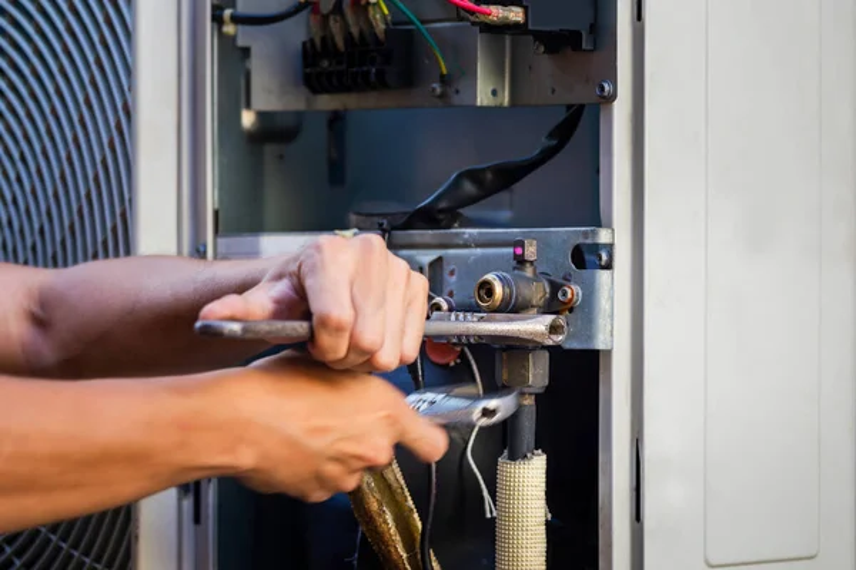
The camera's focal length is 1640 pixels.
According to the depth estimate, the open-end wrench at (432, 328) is 98.5 centimetres from the camera.
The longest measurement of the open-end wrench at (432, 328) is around 23.6 centimetres.
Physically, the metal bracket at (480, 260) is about 27.3 centimetres in length.
